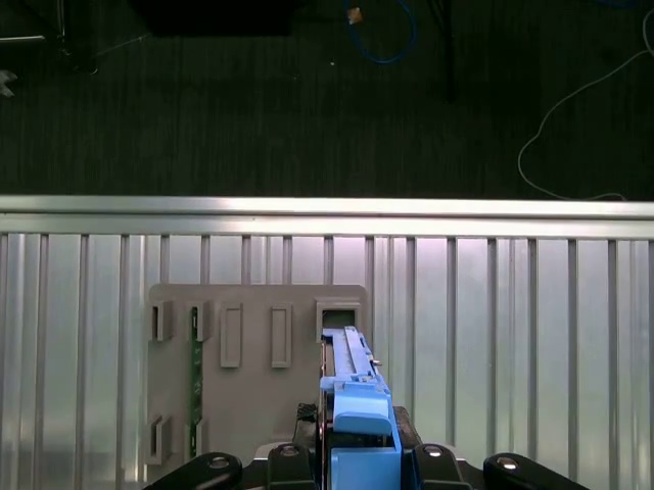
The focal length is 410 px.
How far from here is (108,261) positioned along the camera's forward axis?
0.388 m

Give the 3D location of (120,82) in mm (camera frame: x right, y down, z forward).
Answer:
(-633, -514, 1223)

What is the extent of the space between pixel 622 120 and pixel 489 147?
430 millimetres

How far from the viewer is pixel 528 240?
39.4cm

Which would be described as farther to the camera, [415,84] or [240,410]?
[415,84]

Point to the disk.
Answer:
(353,393)

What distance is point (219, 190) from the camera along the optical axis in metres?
1.220

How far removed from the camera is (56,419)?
0.384 m

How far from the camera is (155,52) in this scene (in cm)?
122.3

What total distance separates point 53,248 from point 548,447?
517 mm

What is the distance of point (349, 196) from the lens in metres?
1.223

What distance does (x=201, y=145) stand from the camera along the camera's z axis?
1.222 metres

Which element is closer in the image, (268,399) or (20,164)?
(268,399)

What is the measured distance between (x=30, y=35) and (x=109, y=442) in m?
1.390

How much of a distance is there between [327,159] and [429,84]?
392 millimetres

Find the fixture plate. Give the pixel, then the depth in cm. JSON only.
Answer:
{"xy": [255, 346], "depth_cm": 37.9}

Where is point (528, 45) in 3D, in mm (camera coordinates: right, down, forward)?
(626, -637, 1243)

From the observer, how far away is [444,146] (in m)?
1.229
